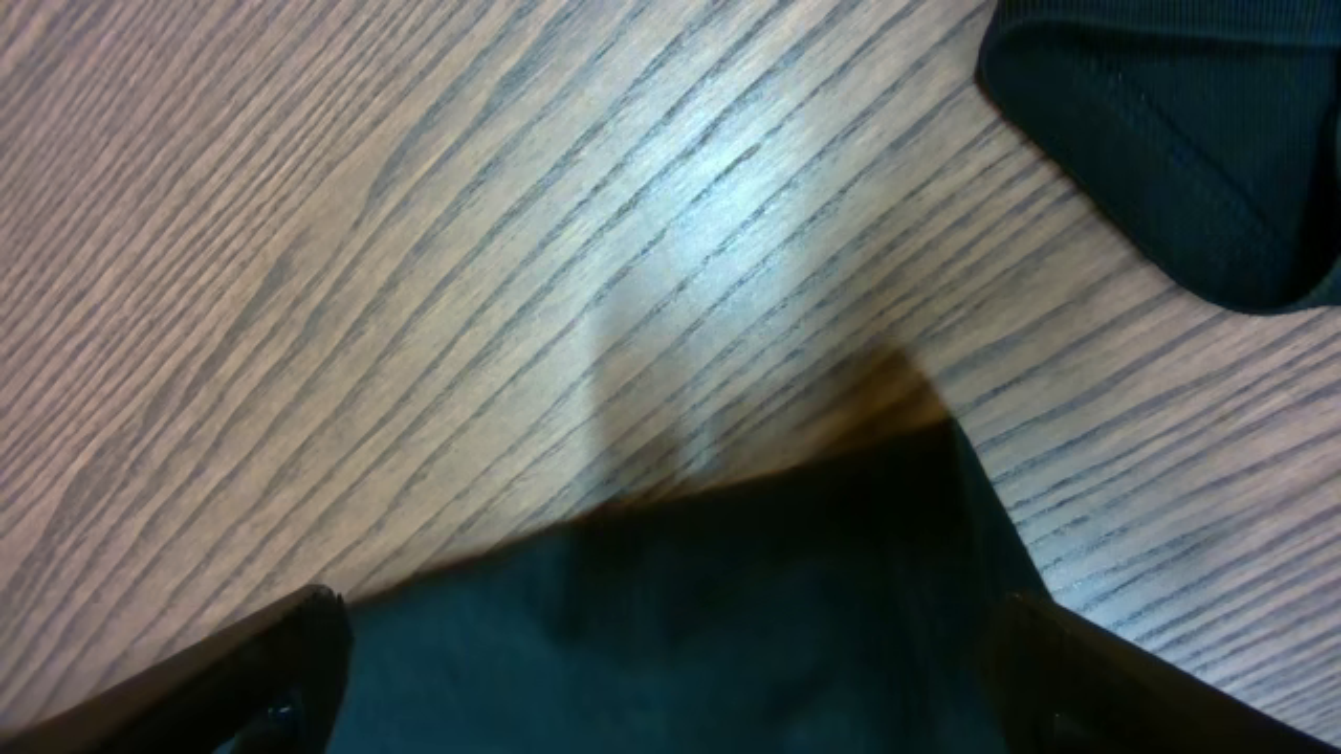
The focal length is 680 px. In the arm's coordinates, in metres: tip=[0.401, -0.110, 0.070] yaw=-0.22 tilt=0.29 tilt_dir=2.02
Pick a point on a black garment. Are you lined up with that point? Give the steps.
Black garment: pixel (746, 618)
Spot straight below the gripper: (722, 453)
Gap right in the image ~ 0.007 m
Gap up in the image ~ -0.042 m
Image right, in the arm's axes = (cos(yaw), sin(yaw)) = (cos(-0.22), sin(-0.22)) = (0.976, -0.218)
Image up, in the arm's axes = (-sin(yaw), cos(yaw)) = (0.218, 0.976)
Move = gap right * image right + gap up * image up = 0.007 * (0.976, -0.218) + (-0.042) * (0.218, 0.976) = (-0.002, -0.043) m
New position = tip + move = (0.401, -0.110) + (-0.002, -0.043) = (0.399, -0.153) m
Distance to move = sqrt((-0.002)**2 + (-0.043)**2) = 0.043 m
Lined up (within 0.02 m)? 0.043 >= 0.02, so no
